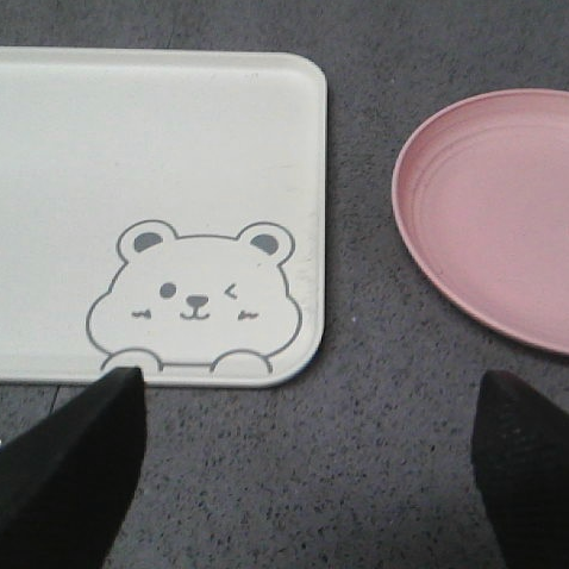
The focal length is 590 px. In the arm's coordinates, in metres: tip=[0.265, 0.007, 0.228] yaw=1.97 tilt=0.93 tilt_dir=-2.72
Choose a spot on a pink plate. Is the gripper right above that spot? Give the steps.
Pink plate: pixel (544, 205)
Going straight down, the gripper lands at: (317, 534)
Error right in the picture ~ 0.139 m
Error up in the picture ~ 0.187 m
Picture right, in the arm's axes = (cos(yaw), sin(yaw)) = (cos(1.97), sin(1.97)) = (-0.389, 0.921)
Picture up, in the arm's axes = (-sin(yaw), cos(yaw)) = (-0.921, -0.389)
Move = error right * picture right + error up * picture up = 0.139 * (-0.389, 0.921) + 0.187 * (-0.921, -0.389) = (-0.226, 0.055) m
Goal = tip + move = (0.265, 0.007) + (-0.226, 0.055) = (0.039, 0.062) m
Distance to move = sqrt((-0.226)**2 + 0.055**2) = 0.233 m
Lined up (within 0.02 m)? 0.233 >= 0.02, so no
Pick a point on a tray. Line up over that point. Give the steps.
Tray: pixel (129, 211)
Going straight down, the gripper lands at: (317, 534)
Error right in the picture ~ -0.116 m
Error up in the picture ~ 0.183 m
Picture right, in the arm's axes = (cos(yaw), sin(yaw)) = (cos(1.97), sin(1.97)) = (-0.389, 0.921)
Picture up, in the arm's axes = (-sin(yaw), cos(yaw)) = (-0.921, -0.389)
Move = error right * picture right + error up * picture up = -0.116 * (-0.389, 0.921) + 0.183 * (-0.921, -0.389) = (-0.123, -0.178) m
Goal = tip + move = (0.265, 0.007) + (-0.123, -0.178) = (0.142, -0.171) m
Distance to move = sqrt((-0.123)**2 + (-0.178)**2) = 0.216 m
Lined up before the move (within 0.02 m)? 0.216 >= 0.02, so no
